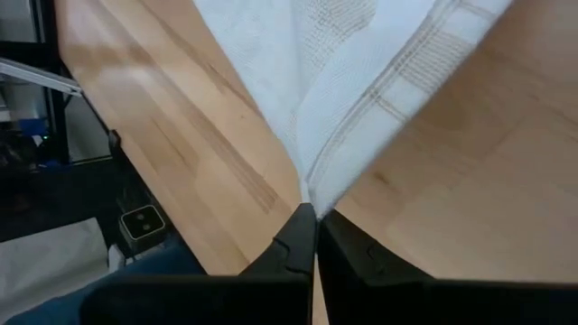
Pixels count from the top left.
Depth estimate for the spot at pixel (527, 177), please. about 12.7 cm
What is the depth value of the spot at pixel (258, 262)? about 6.4 cm
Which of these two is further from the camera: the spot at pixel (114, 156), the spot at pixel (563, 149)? the spot at pixel (114, 156)
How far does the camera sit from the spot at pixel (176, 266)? about 38.1 cm
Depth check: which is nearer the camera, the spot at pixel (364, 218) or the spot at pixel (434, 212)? the spot at pixel (434, 212)
